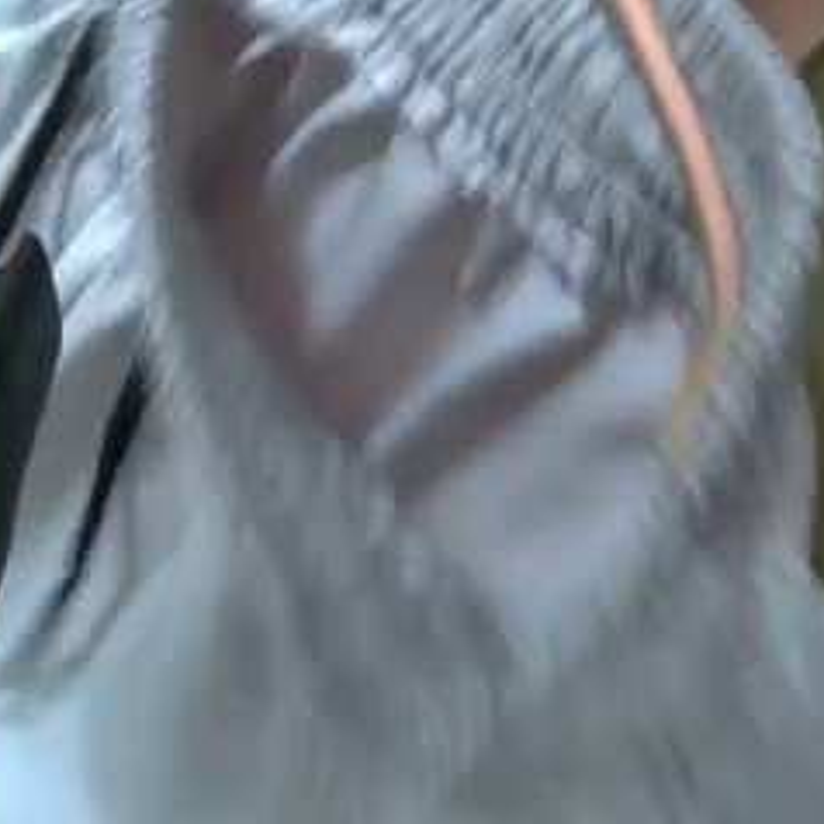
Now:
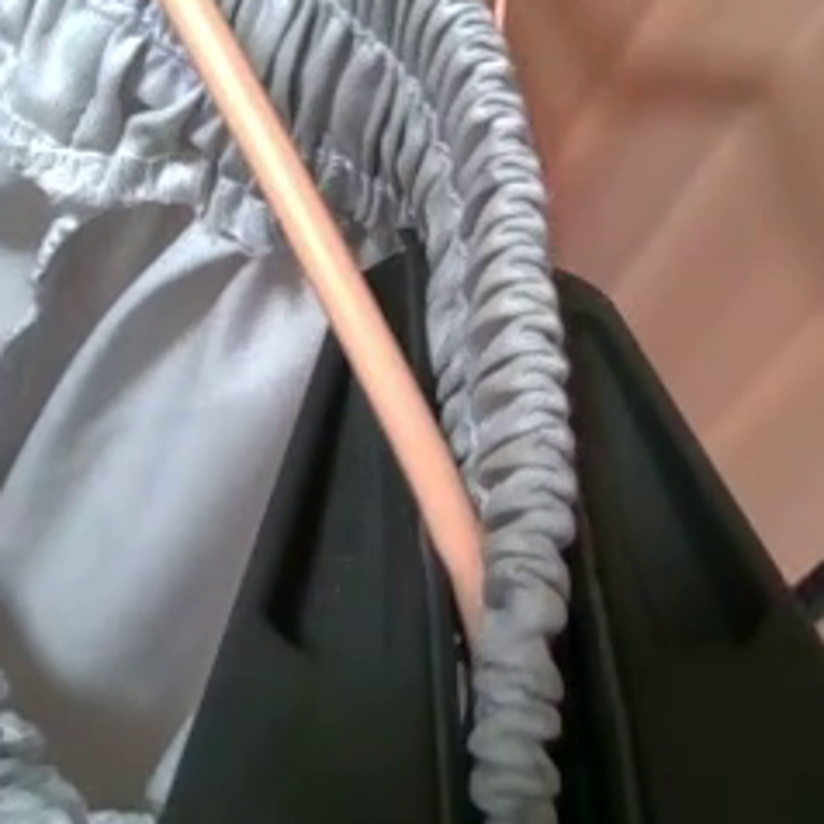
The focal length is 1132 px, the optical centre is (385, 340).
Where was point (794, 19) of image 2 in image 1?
out of view
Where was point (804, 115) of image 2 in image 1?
out of view
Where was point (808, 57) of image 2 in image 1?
out of view
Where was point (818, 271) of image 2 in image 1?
out of view
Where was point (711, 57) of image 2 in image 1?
out of view
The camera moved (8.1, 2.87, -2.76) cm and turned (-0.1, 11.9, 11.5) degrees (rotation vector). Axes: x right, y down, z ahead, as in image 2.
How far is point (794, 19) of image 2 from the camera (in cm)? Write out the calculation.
Same point in image 1: out of view, so can't triangulate
Estimated depth ≈ 59.7 cm
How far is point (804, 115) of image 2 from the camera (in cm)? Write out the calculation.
Same point in image 1: out of view, so can't triangulate
Estimated depth ≈ 61.8 cm
